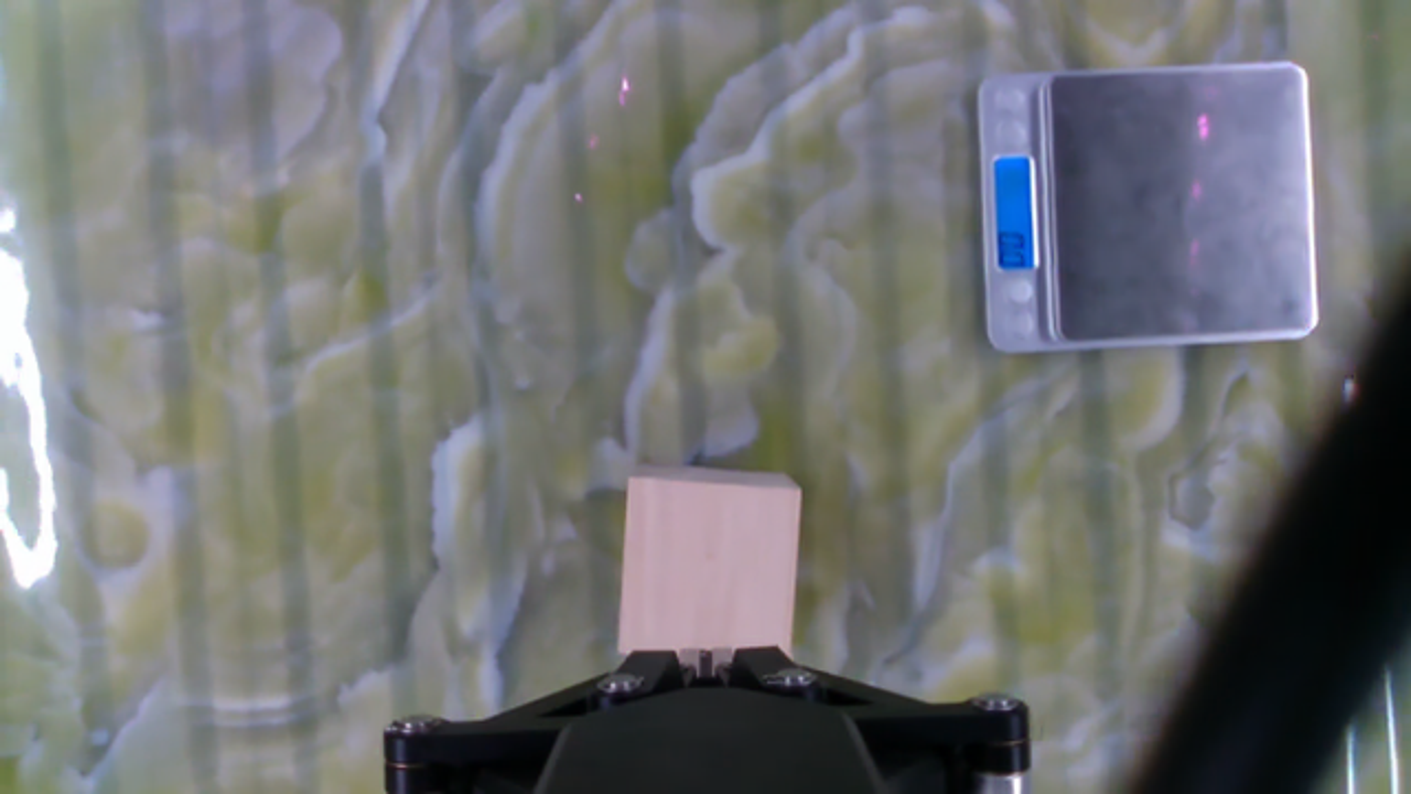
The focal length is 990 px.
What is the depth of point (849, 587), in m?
0.398
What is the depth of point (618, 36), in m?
0.392
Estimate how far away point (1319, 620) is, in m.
0.401
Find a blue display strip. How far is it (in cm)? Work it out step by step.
Position in the image: (1013, 212)
Edges: (1014, 157), (1014, 267)
Apparent size = 267 − 157 = 110 px
True size ≈ 4.2 cm
Distance from the camera = focal length × true size ÷ apparent size = 990 × 4.2 ÷ 110 = 37.8 cm
